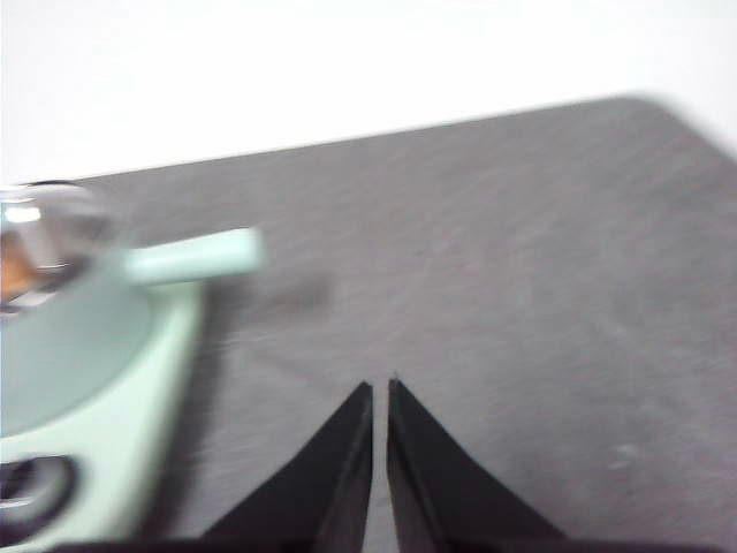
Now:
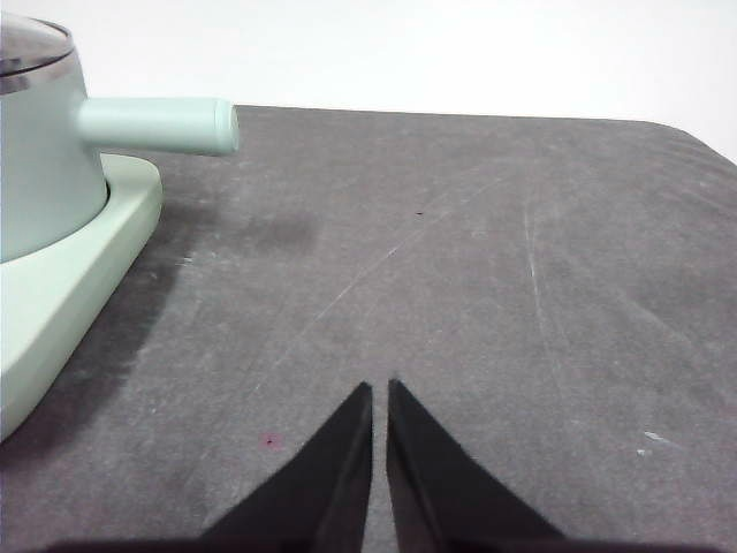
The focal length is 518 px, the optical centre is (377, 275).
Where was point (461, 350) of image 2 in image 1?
[464, 392]
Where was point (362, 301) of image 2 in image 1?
[378, 356]
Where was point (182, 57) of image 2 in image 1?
[184, 121]
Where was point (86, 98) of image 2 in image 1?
[134, 250]
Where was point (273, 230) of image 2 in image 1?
[295, 295]
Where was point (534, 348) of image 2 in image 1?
[525, 380]
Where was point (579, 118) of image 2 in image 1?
[560, 106]
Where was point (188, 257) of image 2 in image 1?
[227, 340]
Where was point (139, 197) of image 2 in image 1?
[186, 305]
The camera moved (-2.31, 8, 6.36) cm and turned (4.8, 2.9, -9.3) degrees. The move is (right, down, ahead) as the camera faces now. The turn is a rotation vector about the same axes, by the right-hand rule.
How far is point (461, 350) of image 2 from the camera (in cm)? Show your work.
Same point in image 1: (464, 392)
Lens distortion: small
With the camera's turn undone = (464, 392) rotated by (-4.8, -2.9, 9.3) degrees = (415, 448)
Parallax in y = 448 − 350 = 98 px
Pixels from centre = 448 − 275 = 173 px
Depth = (focal length × move down − pixels from centre × move ahead) ÷ parallax = (518 × 8 − 173 × 6.36) ÷ 98 = (4144 − 1100.28) ÷ 98 = 3043.72 ÷ 98 = 31.1 cm
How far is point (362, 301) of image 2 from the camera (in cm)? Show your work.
Same point in image 1: (378, 356)
Lens distortion: small
With the camera's turn undone = (378, 356) rotated by (-4.8, -2.9, 9.3) degrees = (335, 398)
Parallax in y = 398 − 301 = 97 px
Pixels from centre = 398 − 275 = 123 px
Depth = (focal length × move down − pixels from centre × move ahead) ÷ parallax = (518 × 8 − 123 × 6.36) ÷ 97 = (4144 − 782.28) ÷ 97 = 3361.72 ÷ 97 = 34.7 cm
